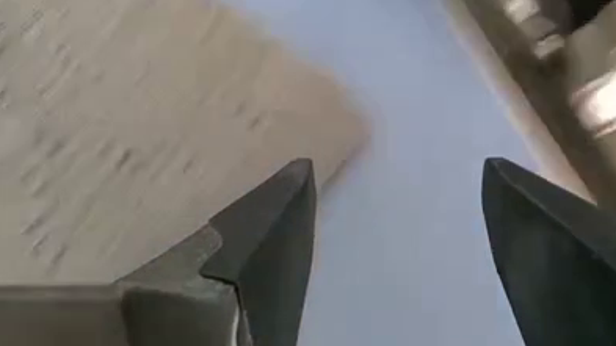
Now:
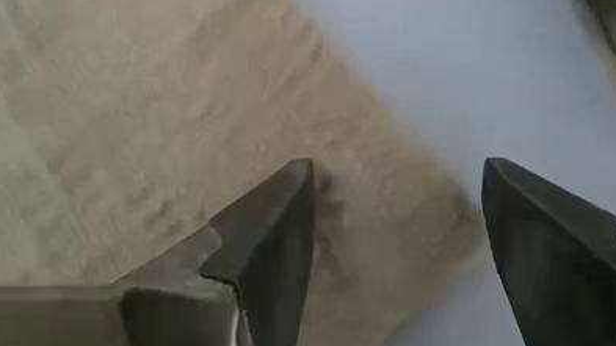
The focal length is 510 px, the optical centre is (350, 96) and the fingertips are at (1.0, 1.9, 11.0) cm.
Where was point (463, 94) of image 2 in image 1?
[342, 29]
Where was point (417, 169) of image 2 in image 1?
[320, 86]
